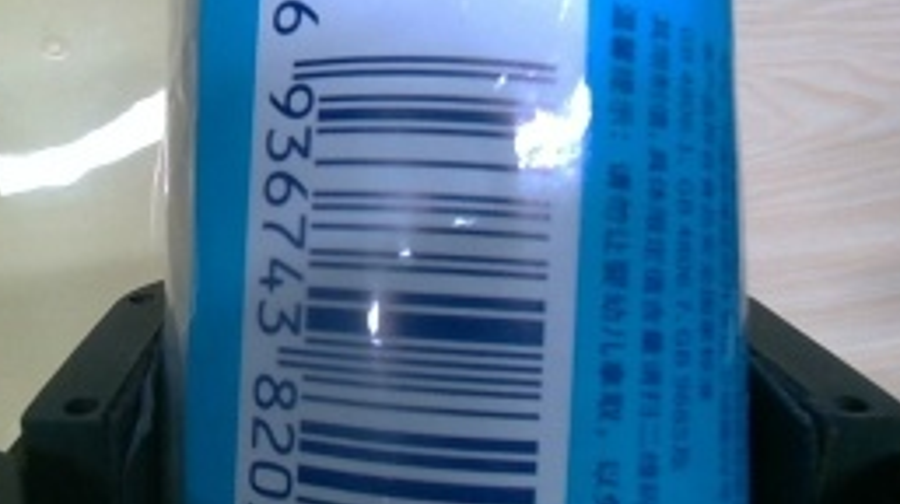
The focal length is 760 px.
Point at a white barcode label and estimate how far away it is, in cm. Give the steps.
Position in the image: (421, 96)
Opposite edges: (246, 309), (571, 327)
Size in the image = sqrt((571 - 246)^2 + (327 - 309)^2) = 325 px
True size: about 2.6 cm
Distance from the camera = focal length * true size / size in the image = 760 * 2.6 / 325 = 6.1 cm
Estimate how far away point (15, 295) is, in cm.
32.1
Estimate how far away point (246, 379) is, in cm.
6.4
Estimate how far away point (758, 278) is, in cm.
40.0
